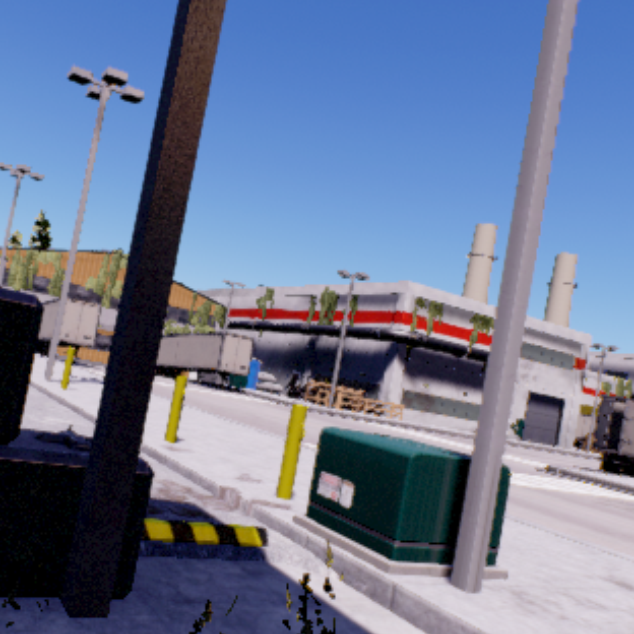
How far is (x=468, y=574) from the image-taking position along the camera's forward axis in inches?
230

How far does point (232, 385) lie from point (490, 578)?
159 ft

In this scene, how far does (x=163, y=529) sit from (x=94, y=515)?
1893mm

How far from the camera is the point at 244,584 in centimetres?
534

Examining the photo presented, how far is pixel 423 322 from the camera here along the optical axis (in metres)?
55.3

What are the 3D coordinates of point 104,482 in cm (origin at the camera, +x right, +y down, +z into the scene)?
(-137, 107, 397)

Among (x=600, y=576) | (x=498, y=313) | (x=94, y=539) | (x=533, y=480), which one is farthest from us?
(x=533, y=480)

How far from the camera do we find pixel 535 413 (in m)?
63.9

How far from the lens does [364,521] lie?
6.31 meters

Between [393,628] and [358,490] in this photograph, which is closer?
[393,628]

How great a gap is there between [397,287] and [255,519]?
158ft

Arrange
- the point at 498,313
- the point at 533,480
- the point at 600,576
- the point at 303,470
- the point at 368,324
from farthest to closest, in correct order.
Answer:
the point at 368,324 > the point at 533,480 > the point at 303,470 > the point at 600,576 > the point at 498,313

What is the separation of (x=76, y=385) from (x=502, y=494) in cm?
1662

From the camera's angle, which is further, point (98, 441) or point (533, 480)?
point (533, 480)

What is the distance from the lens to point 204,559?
5730 millimetres

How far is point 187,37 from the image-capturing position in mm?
4258

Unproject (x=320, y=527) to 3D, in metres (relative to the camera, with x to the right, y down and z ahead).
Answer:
(-0.01, 2.14, 6.66)

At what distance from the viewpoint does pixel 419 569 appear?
6026mm

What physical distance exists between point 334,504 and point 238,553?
116 cm

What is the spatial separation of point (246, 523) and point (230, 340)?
133 feet

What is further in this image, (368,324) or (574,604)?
(368,324)

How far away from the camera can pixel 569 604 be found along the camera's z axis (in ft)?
20.6

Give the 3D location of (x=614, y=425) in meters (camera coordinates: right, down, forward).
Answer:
(15.18, 5.83, 37.74)
